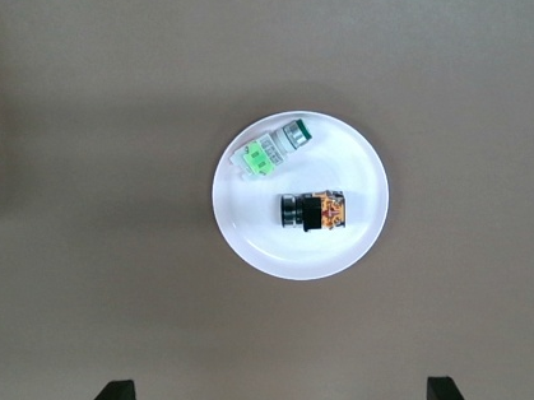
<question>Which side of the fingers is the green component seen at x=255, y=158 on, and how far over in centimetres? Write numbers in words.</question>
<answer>Left by four centimetres</answer>
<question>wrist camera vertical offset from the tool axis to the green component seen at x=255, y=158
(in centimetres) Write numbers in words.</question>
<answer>Up by seven centimetres</answer>
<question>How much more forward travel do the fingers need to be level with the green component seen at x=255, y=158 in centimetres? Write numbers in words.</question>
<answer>Thirty-four centimetres</answer>
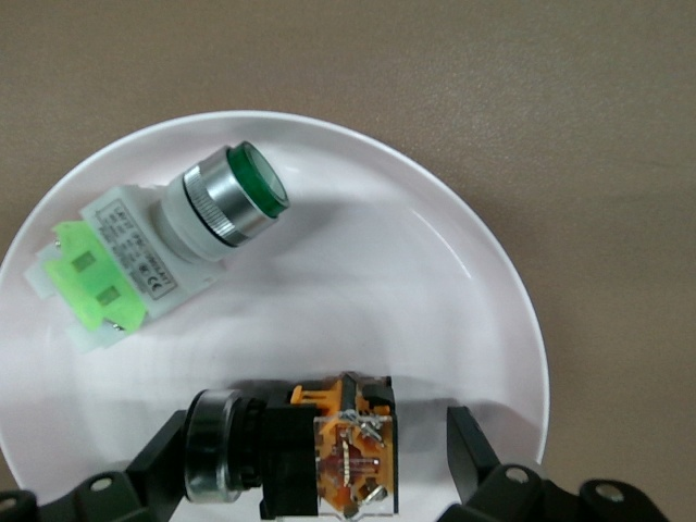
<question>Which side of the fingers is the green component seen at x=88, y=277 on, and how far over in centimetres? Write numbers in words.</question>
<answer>Left by six centimetres</answer>
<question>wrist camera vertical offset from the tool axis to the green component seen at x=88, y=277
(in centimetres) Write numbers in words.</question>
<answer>Up by six centimetres</answer>
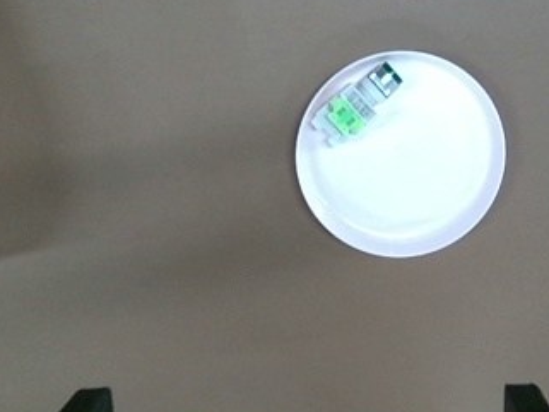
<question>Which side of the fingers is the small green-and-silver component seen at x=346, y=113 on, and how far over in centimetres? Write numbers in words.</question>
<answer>Right by one centimetre</answer>
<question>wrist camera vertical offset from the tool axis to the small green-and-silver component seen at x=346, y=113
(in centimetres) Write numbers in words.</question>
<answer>Up by five centimetres</answer>
